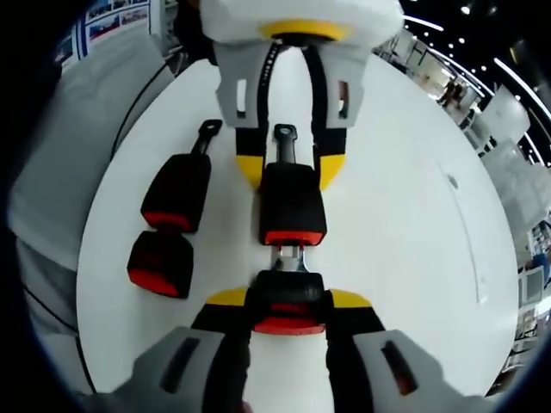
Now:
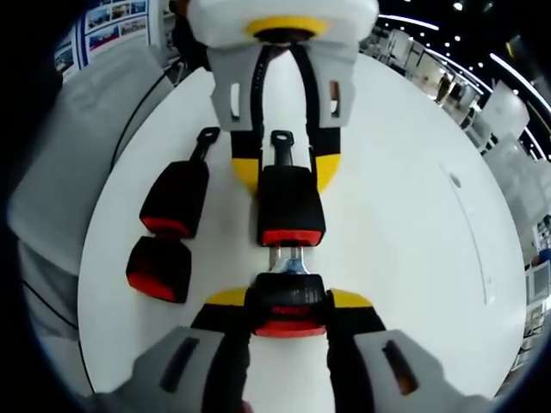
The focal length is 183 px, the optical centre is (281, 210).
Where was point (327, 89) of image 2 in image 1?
[336, 89]
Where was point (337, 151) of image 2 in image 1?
[342, 152]
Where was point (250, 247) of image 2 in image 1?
[251, 244]
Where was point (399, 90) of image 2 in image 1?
[401, 89]
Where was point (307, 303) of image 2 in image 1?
[307, 301]
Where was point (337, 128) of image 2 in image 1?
[344, 129]
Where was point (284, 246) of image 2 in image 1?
[286, 245]
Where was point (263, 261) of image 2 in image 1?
[265, 259]
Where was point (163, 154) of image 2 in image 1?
[163, 146]
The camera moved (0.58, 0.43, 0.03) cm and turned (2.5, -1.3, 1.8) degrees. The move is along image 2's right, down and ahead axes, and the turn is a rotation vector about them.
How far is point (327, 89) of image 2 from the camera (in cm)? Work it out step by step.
Same point in image 1: (336, 89)
Lens distortion: too large to triangulate
Depth by eye ≈ 9.7 cm
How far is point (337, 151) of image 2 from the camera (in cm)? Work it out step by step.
Same point in image 1: (342, 152)
Lens distortion: too large to triangulate
Depth by eye ≈ 13.1 cm
